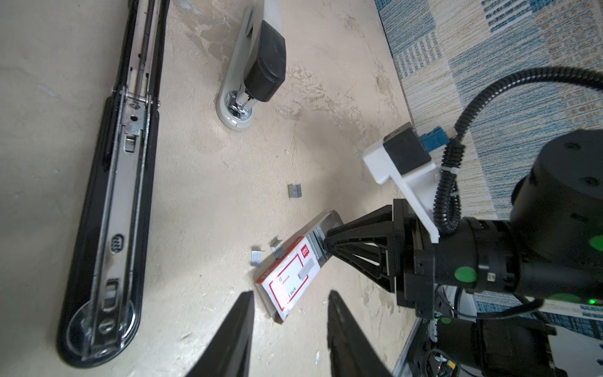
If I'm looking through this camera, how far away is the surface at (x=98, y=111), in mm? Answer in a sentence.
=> From the lens, the surface at (x=98, y=111) is about 144 millimeters away.
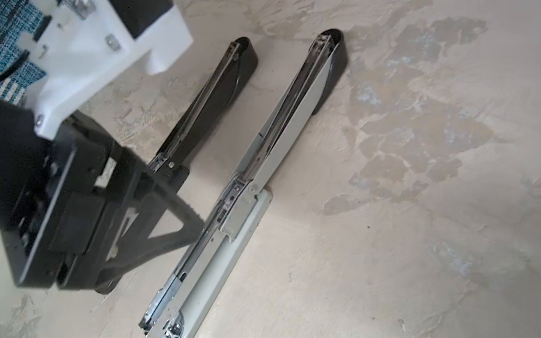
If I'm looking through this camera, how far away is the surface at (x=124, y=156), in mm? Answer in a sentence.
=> From the lens, the surface at (x=124, y=156) is about 155 millimeters away.
